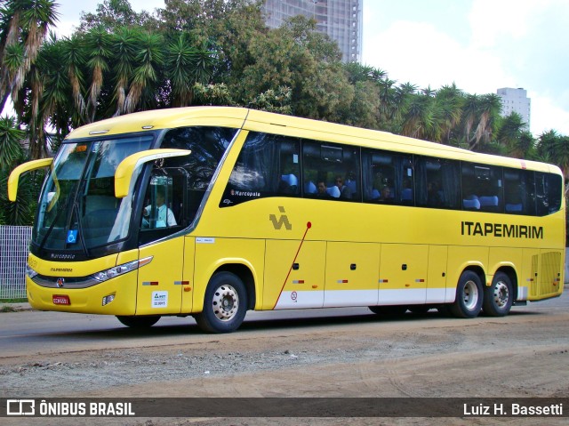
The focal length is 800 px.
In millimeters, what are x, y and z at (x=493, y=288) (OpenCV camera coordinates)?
(5186, 1872, 19859)

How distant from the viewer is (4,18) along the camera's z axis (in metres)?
28.1

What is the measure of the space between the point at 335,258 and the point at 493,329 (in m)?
3.39

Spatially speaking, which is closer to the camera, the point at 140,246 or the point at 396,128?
the point at 140,246

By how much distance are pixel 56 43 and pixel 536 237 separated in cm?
1790

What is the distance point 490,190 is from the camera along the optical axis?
65.4 ft

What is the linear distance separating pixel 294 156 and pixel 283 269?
2.13 m

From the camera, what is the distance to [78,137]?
45.0 ft

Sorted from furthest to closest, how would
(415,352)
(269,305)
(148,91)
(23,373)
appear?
(148,91) > (269,305) > (415,352) > (23,373)

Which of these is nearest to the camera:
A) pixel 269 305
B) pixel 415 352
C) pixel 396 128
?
pixel 415 352

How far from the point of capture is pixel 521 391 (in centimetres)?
872

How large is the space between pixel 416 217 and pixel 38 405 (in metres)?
11.8

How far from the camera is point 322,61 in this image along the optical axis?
33.1m

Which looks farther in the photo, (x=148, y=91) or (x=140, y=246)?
(x=148, y=91)

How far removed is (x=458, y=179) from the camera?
1903cm

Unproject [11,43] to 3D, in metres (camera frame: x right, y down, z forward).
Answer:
(-9.45, -5.87, 27.70)

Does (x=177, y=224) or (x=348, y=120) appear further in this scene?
(x=348, y=120)

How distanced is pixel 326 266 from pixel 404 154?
3616 millimetres

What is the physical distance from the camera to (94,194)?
1275cm

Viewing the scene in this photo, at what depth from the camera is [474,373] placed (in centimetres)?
988

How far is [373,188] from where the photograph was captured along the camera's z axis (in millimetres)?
16703

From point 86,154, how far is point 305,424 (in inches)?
304

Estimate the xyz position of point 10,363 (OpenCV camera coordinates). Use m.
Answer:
(-3.28, 1.80, 9.59)
